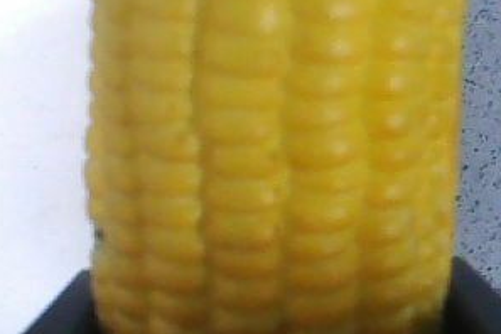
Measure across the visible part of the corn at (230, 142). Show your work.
Actual size ≈ 4.4 cm
Opposite edges: (87, 137), (457, 151)
Size in pixels = sqrt((457 - 87)^2 + (151 - 137)^2) = 370 px
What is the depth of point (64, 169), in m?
0.313
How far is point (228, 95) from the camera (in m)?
0.088
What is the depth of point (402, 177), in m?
0.093
